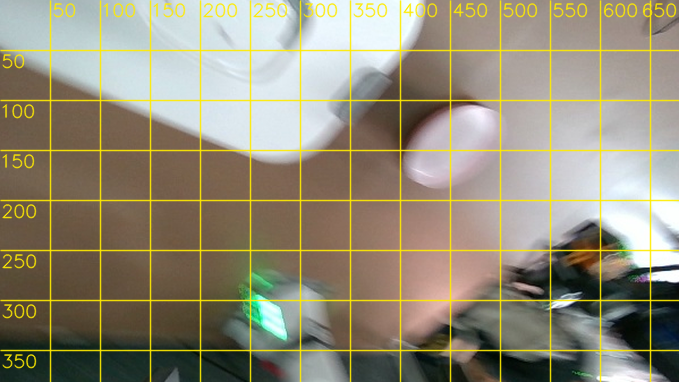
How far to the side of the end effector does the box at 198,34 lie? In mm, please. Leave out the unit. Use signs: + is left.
105
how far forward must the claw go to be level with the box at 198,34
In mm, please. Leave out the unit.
210
